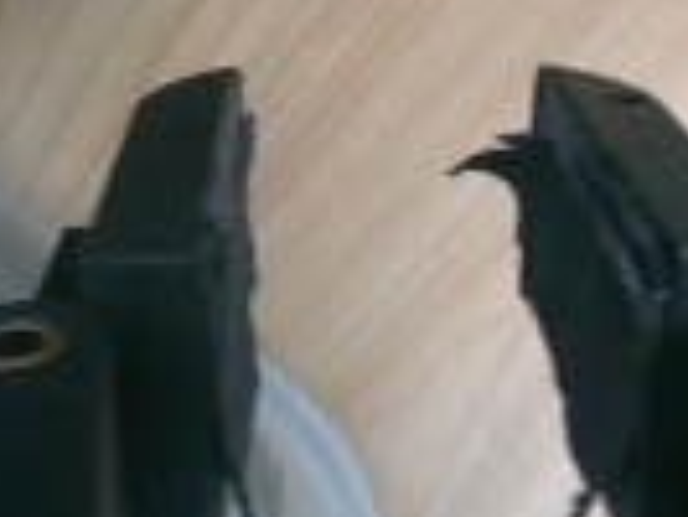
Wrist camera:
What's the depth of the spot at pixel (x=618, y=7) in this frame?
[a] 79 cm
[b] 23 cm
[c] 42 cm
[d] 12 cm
b
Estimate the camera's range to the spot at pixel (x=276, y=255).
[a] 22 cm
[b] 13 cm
a
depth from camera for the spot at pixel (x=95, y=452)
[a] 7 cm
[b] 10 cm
a
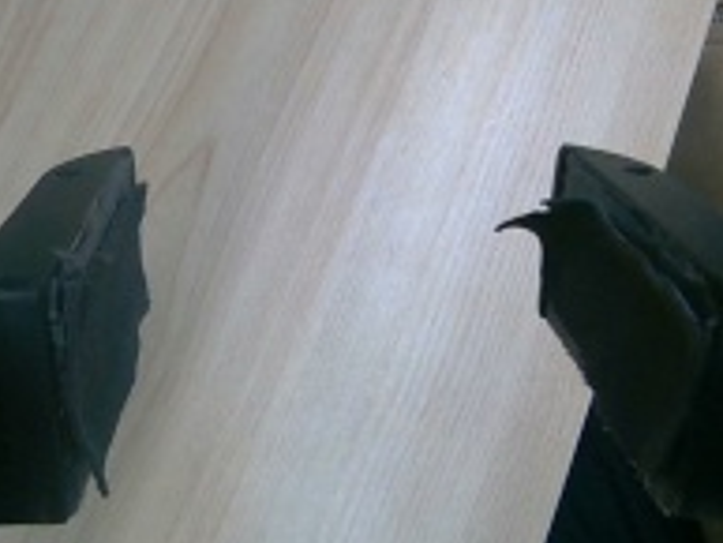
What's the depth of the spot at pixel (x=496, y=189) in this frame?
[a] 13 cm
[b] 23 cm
b
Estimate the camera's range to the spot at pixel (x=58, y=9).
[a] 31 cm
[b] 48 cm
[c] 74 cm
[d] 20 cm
d
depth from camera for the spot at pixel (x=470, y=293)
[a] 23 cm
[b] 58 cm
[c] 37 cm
a
